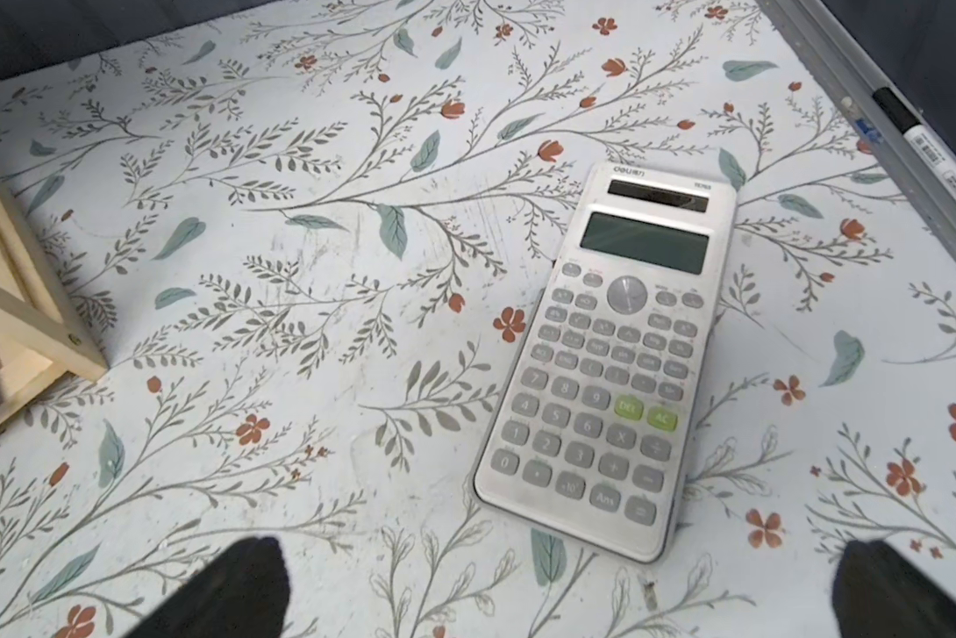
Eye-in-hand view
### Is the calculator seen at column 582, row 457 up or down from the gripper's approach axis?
down

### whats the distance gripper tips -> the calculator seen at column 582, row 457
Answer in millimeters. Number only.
150

